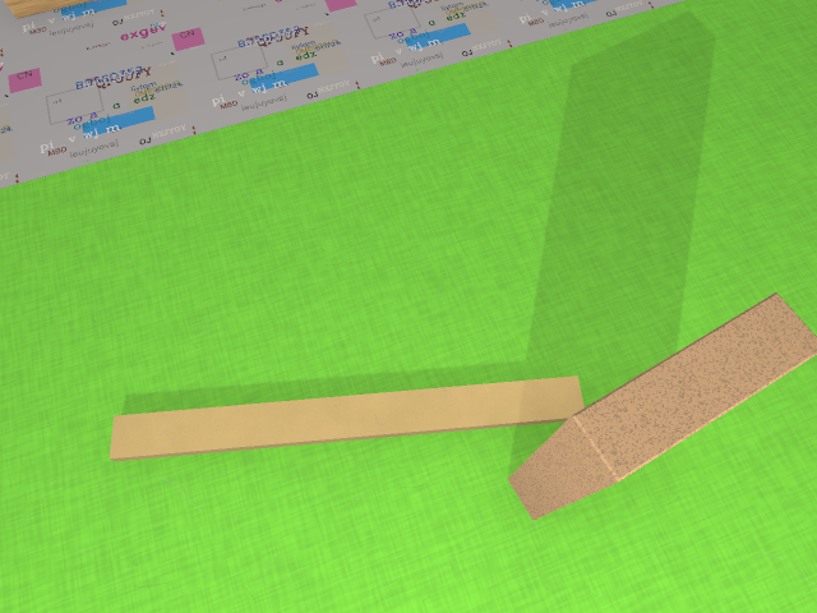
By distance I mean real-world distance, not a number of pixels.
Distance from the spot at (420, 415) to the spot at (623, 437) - 6.4 in
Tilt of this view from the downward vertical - 24°
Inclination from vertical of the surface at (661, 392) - 90°
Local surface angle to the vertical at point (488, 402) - 90°
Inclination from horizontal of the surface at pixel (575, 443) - 90°
